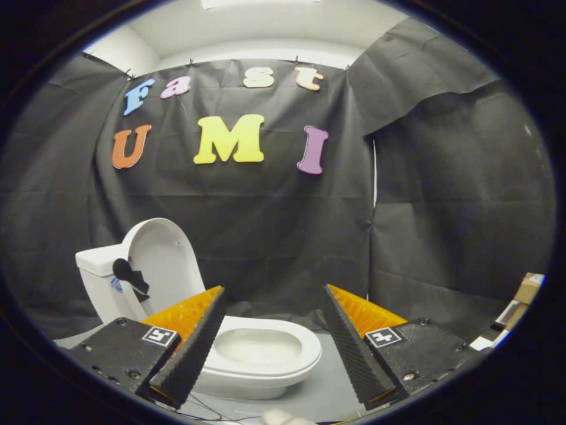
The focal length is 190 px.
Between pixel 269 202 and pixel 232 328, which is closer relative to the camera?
pixel 232 328

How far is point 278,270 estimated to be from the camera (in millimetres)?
1122

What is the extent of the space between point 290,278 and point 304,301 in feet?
0.720

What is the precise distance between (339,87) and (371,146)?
0.573 metres

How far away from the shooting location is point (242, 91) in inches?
37.34

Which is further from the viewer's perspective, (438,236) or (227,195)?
(227,195)

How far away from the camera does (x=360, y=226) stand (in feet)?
3.279

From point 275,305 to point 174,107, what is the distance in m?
1.667

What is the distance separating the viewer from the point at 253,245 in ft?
3.544

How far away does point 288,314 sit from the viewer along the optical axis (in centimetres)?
111.3

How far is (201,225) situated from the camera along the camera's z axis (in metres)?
1.022

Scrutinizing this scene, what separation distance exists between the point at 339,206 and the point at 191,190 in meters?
0.856

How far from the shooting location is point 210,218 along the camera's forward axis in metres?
1.025

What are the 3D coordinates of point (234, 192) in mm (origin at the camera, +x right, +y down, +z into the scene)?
(-262, -124, 1013)

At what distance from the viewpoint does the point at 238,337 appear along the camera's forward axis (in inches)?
18.97

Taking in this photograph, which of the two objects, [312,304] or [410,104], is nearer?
[410,104]

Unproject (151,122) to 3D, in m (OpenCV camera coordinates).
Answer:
(-0.875, -0.698, 0.893)

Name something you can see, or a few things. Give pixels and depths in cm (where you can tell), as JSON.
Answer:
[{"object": "white toilet seat", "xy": [273, 348], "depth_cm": 47.5}, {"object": "grey floor", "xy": [332, 383]}, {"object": "white cistern", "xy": [99, 277]}]
